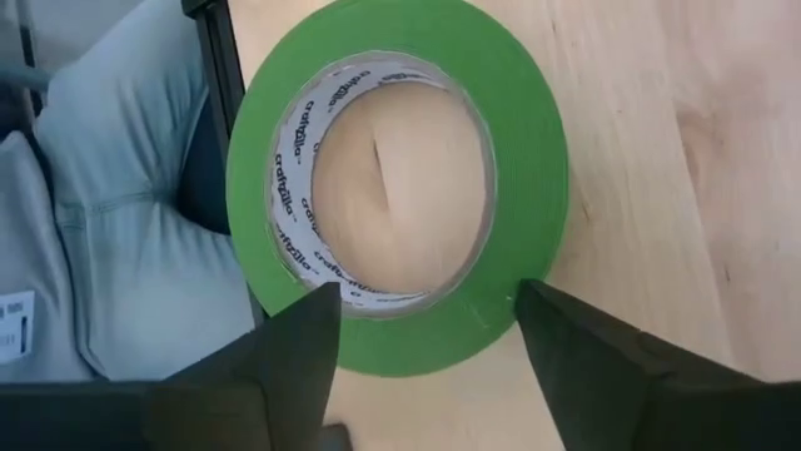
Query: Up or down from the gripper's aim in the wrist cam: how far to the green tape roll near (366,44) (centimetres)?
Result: 6.5 cm up in the wrist view.
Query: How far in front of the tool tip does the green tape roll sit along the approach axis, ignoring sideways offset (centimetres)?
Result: I'd say 3.7 cm.
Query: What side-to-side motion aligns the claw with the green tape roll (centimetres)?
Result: 2.0 cm to the left or so.
